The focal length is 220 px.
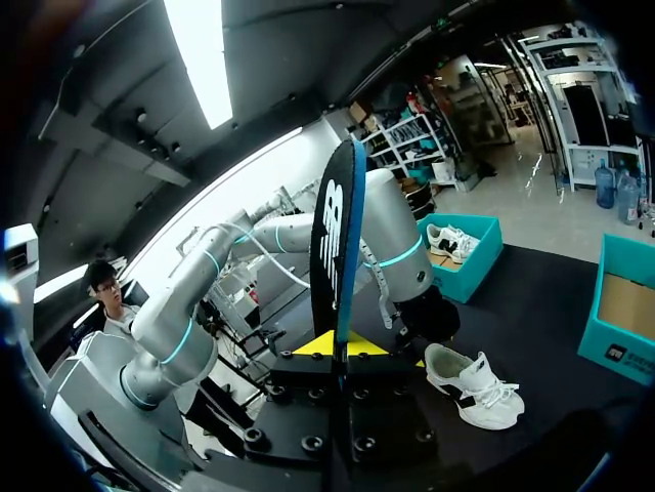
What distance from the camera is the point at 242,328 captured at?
203.4 centimetres

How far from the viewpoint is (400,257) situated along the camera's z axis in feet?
0.931

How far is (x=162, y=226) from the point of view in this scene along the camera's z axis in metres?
3.599

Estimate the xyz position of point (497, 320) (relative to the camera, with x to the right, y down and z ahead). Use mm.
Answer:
(441, 191, 467)

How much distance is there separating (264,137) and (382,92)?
2755 millimetres

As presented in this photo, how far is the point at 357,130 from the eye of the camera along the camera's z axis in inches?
185.93

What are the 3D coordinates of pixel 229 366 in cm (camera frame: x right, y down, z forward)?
(-99.4, 101.3, 153.4)

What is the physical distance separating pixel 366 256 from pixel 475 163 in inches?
145.24

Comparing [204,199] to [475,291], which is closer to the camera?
[475,291]

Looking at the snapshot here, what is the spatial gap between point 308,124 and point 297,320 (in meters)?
4.731

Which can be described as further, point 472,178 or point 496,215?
point 472,178

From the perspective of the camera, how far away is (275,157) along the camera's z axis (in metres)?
4.300

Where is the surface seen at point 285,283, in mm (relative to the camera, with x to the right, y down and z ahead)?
(-448, 245, 1657)

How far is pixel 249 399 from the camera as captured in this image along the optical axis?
1646mm

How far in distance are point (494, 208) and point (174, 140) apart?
5002 mm

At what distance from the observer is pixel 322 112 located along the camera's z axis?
444.4 cm

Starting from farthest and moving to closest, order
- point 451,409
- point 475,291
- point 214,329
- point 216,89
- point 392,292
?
point 214,329, point 216,89, point 475,291, point 451,409, point 392,292

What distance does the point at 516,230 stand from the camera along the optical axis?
1.645 metres

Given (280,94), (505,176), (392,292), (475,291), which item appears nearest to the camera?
(392,292)

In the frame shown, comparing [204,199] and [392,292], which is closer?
[392,292]

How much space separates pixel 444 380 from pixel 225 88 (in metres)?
2.274

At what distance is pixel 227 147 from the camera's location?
3876mm

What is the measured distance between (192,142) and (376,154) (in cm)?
394.9
